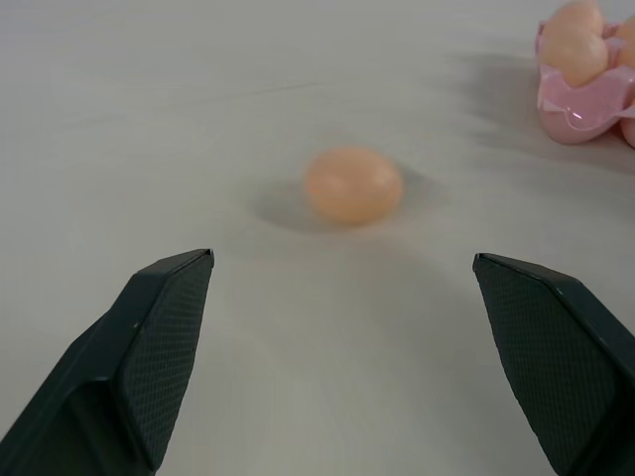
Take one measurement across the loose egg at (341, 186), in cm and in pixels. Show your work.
True span ≈ 4.9 cm
Edges: (304, 186), (402, 186)
Span in pixels = 402 - 304 = 98 px
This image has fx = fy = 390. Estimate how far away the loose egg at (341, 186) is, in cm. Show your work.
Distance = focal length · true span / span in pixels = 390 · 4.9 / 98 = 19.5 cm
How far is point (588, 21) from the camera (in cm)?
25.9
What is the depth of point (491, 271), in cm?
9.6
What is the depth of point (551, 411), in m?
0.070
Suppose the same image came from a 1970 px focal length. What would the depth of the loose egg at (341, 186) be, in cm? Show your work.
Distance = focal length · true span / span in pixels = 1970 · 4.9 / 98 = 98.5 cm
